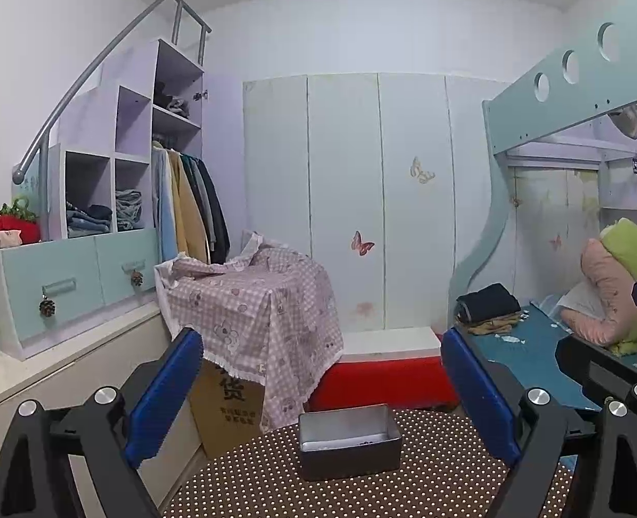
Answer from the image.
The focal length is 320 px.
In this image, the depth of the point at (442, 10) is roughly 4.9 ft.
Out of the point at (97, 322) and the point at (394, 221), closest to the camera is the point at (97, 322).
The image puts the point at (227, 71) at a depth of 5.5 ft.
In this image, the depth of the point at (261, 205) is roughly 5.8 ft.
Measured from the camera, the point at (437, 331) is 5.8 ft away.
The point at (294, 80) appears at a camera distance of 5.4 ft.
